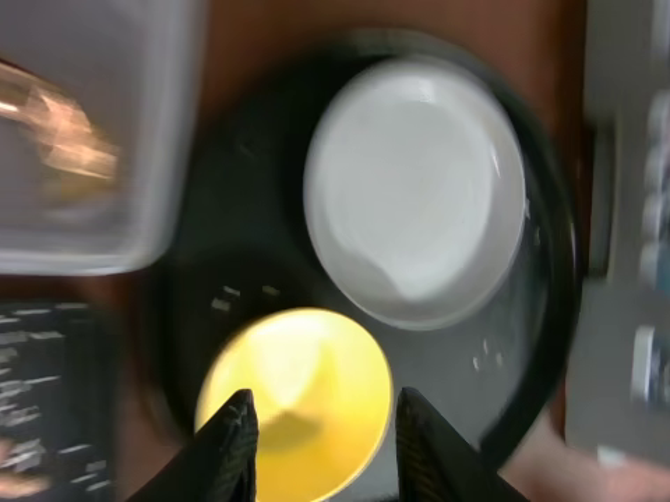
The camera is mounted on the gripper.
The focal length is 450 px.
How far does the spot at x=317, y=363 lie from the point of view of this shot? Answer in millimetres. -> Looks like 317 millimetres.
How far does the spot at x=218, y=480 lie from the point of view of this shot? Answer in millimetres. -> Looks like 64 millimetres.
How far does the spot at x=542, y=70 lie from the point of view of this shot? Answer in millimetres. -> Looks like 399 millimetres.
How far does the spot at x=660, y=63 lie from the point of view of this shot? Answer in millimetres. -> Looks like 363 millimetres.
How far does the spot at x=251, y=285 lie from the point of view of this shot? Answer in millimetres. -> Looks like 299 millimetres.
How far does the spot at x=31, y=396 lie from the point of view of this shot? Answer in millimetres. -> Looks like 250 millimetres.
